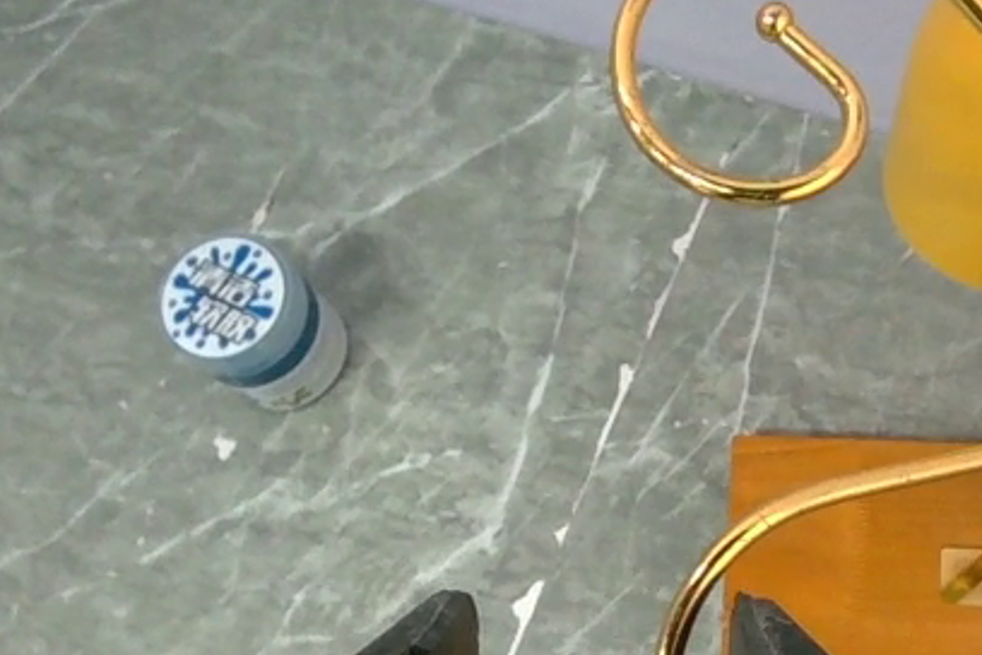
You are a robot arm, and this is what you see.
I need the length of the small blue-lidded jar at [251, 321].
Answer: 3.4 inches
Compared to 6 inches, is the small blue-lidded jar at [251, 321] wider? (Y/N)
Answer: N
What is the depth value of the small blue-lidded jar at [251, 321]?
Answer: 18.2 inches
